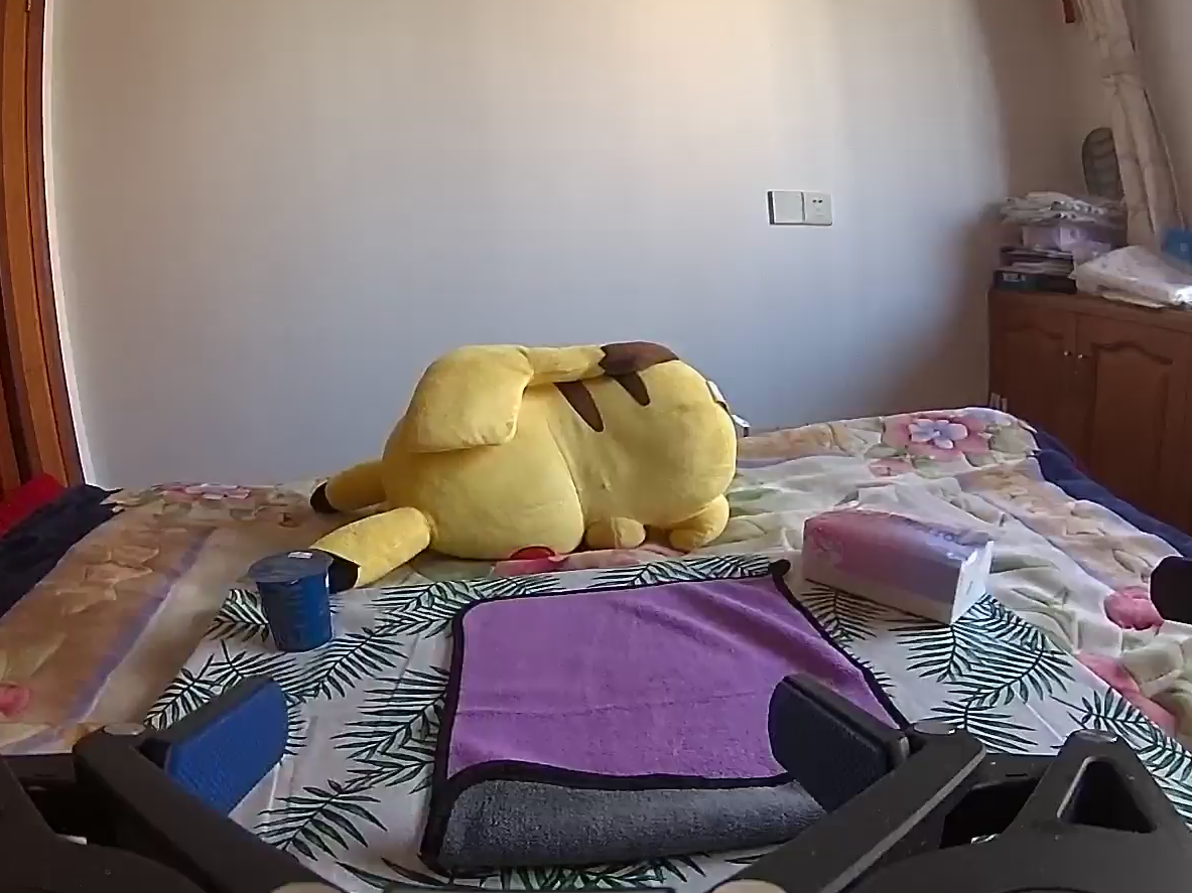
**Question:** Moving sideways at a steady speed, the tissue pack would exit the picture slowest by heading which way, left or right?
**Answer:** left

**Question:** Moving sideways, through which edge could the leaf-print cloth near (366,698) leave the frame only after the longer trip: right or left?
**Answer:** right

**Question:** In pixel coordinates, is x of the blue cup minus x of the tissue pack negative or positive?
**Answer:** negative

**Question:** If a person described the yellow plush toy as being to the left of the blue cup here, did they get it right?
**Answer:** no

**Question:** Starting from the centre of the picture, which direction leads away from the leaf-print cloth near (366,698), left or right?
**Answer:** right

